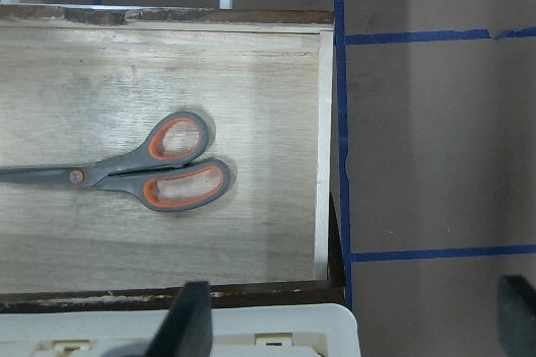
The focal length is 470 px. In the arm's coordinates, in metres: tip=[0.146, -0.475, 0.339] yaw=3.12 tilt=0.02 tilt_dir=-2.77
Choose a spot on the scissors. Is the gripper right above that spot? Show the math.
Scissors: at (158, 173)
Going straight down, the gripper lands at: (330, 175)
Gap right in the picture ≈ -0.134 m
Gap up in the picture ≈ -0.005 m
Picture right, in the arm's axes = (cos(yaw), sin(yaw)) = (cos(3.12), sin(3.12)) = (-1.000, 0.022)
Picture up, in the arm's axes = (-sin(yaw), cos(yaw)) = (-0.022, -1.000)
Move = gap right · picture right + gap up · picture up = -0.134 · (-1.000, 0.022) + (-0.005) · (-0.022, -1.000) = (0.134, 0.002) m
Target = tip + move = (0.146, -0.475) + (0.134, 0.002) = (0.280, -0.473) m
Distance to move = √(0.134² + 0.002²) = 0.134 m
Lined up (within 0.02 m)? 0.134 ≥ 0.02, so no
